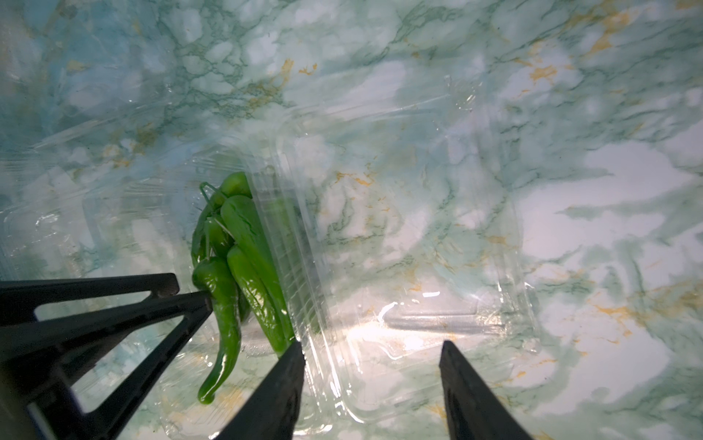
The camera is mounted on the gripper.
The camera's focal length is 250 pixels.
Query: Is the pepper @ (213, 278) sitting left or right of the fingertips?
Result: Left
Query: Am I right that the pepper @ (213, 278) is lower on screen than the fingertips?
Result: No
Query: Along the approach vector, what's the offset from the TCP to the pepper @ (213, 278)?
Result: Around 0.060 meters
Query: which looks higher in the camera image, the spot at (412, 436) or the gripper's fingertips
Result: The gripper's fingertips
